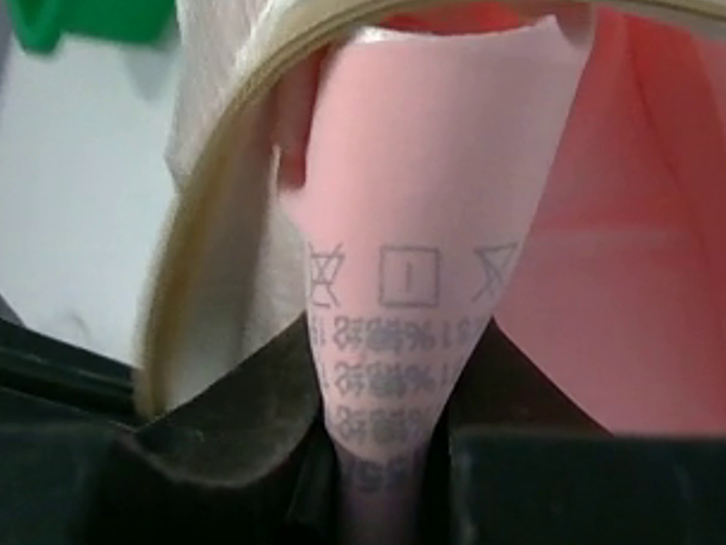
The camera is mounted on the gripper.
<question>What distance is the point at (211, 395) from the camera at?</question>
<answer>About 9.0 centimeters</answer>
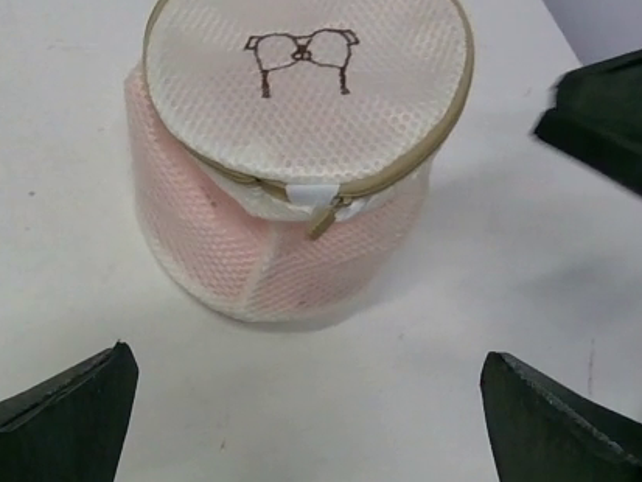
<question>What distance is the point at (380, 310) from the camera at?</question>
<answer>About 42.0 centimeters</answer>
